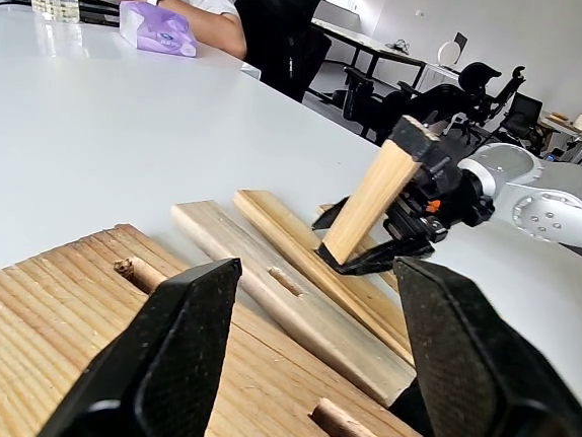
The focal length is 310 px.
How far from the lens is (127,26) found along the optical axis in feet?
2.097

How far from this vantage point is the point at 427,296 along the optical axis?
0.073 metres

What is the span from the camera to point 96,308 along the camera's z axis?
14.8cm

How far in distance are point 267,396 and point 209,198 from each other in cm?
21.5

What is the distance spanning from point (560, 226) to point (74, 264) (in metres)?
0.357

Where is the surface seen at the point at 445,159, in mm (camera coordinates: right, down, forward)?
(104, -39, 206)

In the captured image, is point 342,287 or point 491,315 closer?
point 491,315

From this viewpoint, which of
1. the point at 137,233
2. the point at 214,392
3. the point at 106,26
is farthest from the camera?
the point at 106,26

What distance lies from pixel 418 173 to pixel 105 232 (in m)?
0.207

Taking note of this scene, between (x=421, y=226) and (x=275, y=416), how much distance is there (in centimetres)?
18.2

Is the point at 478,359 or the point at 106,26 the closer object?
the point at 478,359

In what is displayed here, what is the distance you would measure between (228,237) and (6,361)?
0.134 metres

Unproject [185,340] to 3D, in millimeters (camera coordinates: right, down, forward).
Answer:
(-22, 25, 63)

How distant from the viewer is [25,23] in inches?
21.56

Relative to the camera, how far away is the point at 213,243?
222 millimetres

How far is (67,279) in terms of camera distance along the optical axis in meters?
0.155

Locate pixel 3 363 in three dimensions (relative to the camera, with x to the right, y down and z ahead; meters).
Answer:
(-0.109, 0.055, 0.117)

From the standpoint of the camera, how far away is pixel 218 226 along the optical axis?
0.236 meters

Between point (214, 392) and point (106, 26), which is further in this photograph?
point (106, 26)

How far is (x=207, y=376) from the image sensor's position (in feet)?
0.237

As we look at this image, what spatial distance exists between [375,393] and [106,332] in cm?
14.2

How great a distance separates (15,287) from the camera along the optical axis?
142 mm

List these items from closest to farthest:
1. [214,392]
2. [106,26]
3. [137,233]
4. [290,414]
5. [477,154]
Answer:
[214,392], [290,414], [137,233], [477,154], [106,26]
